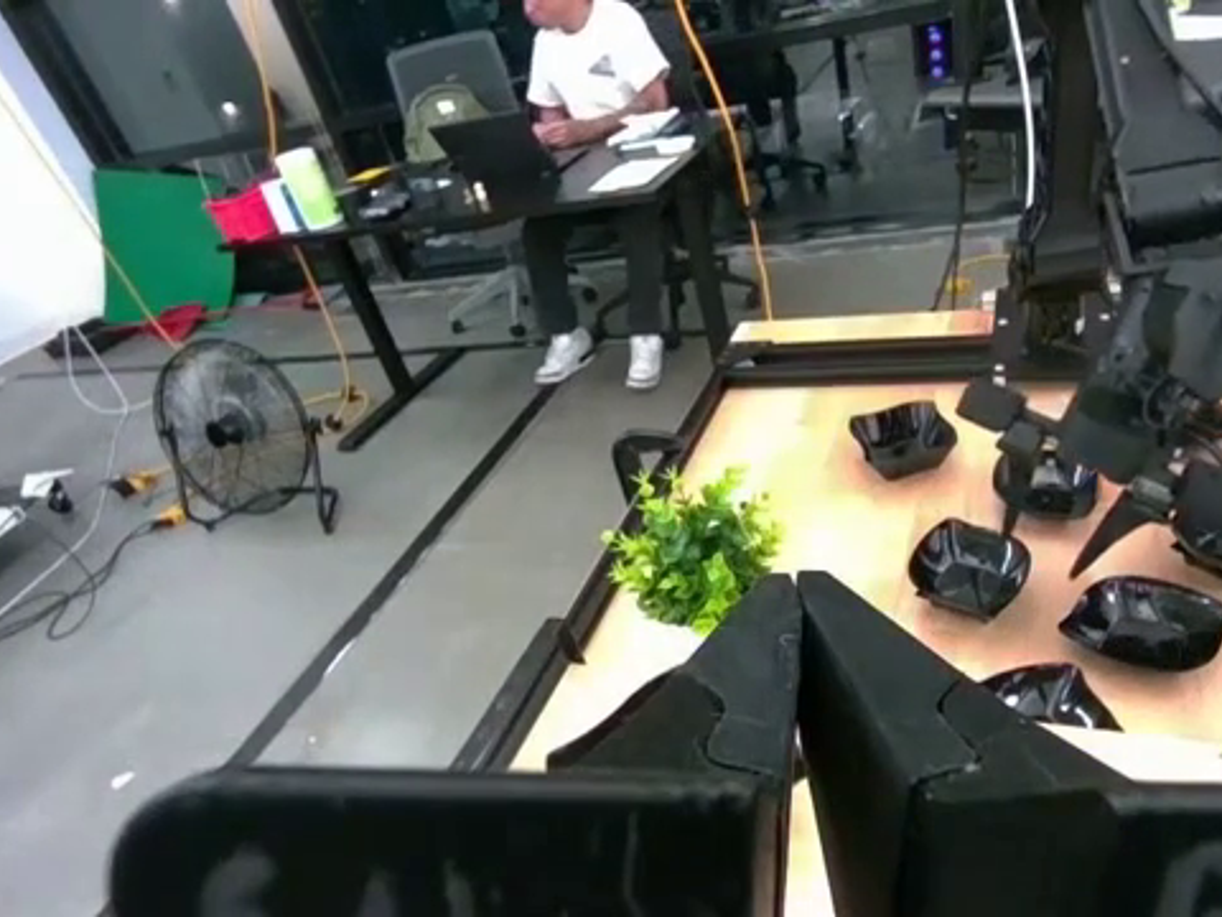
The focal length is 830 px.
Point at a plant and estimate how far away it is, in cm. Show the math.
Pixel: (696, 556)
Endpoints: (637, 594), (735, 491)
Apparent size = √((735 - 637)² + (594 - 491)²) = 142 px
Real size ≈ 9.9 cm
Depth = focal length · real size / apparent size = 830 · 9.9 / 142 = 57.9 cm
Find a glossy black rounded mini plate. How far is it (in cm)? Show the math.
Pixel: (973, 561)
Endpoints: (916, 551), (1022, 587)
Apparent size = √((1022 - 916)² + (587 - 551)²) = 112 px
Real size ≈ 8.0 cm
Depth = focal length · real size / apparent size = 830 · 8.0 / 112 = 59.3 cm
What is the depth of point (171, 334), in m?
3.692
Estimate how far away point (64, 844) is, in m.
1.518
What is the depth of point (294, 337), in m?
3.615
